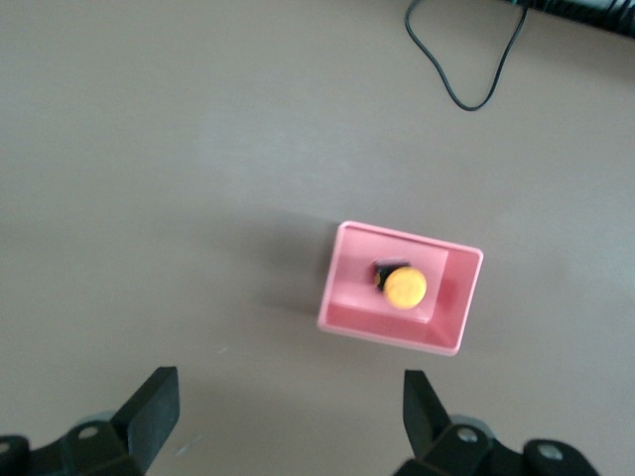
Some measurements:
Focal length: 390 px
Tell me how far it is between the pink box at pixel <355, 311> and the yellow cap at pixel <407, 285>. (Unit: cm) 9.6 centimetres
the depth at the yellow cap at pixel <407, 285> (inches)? 14.3 inches
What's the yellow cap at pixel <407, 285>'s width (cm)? 4.0 centimetres
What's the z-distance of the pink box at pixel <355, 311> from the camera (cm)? 43.9 centimetres
